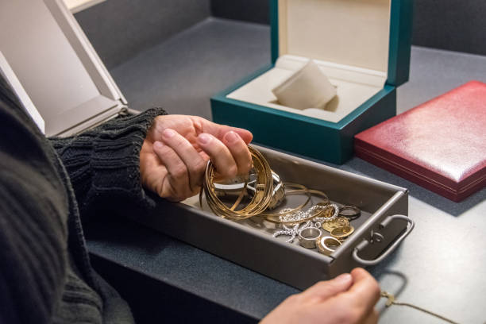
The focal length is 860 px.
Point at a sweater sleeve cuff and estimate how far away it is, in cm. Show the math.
Position in the image: (120, 160)
Edge pixels: (110, 208), (132, 116)
Size in the image = sqrt((132 - 110)**2 + (208 - 116)**2) = 95 px
Physical size ~ 9.0 cm
Distance from the camera = focal length * physical size / size in the image = 860 * 9.0 / 95 = 81.5 cm
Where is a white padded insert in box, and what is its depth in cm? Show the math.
Position in the image: (337, 77)
Edge pixels: (226, 96), (382, 86)
Size in the image = sqrt((382 - 226)**2 + (96 - 86)**2) = 156 px
Physical size ~ 19.1 cm
Distance from the camera = focal length * physical size / size in the image = 860 * 19.1 / 156 = 105.3 cm
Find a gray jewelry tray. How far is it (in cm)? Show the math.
Position in the image: (287, 255)
Edge pixels: (135, 219), (409, 219)
Size in the image = 409 - 135 = 274 px
Physical size ~ 25.3 cm
Distance from the camera = focal length * physical size / size in the image = 860 * 25.3 / 274 = 79.4 cm
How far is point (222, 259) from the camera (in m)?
0.814
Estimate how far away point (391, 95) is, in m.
1.002
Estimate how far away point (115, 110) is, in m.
0.991
